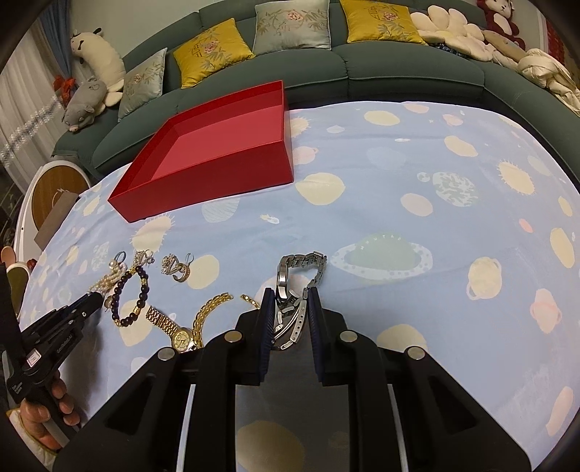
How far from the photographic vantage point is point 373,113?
0.278m

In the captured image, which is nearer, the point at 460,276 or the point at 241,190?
the point at 460,276

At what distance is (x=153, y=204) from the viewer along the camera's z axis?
0.756ft

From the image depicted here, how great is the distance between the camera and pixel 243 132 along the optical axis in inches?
12.50

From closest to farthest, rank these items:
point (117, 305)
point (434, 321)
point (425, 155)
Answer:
point (434, 321) → point (117, 305) → point (425, 155)

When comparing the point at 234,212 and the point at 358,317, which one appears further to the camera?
the point at 234,212

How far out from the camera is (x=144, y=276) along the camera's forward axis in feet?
0.629

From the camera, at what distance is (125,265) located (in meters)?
0.209

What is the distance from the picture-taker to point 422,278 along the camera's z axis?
0.439 ft

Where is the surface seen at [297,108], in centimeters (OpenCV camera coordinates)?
(2.6, -50.2, 78.2)

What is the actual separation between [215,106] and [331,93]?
566 millimetres

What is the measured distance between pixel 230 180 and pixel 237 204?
0.026m

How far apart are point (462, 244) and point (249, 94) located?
1.270 feet

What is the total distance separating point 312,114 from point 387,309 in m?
0.295

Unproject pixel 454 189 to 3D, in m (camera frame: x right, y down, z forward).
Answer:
(0.158, -0.045, 0.170)

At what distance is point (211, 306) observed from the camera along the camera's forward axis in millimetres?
158

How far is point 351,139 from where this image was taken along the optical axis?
0.244 metres

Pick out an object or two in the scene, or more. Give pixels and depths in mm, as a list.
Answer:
- silver watch (295, 279): 156 mm
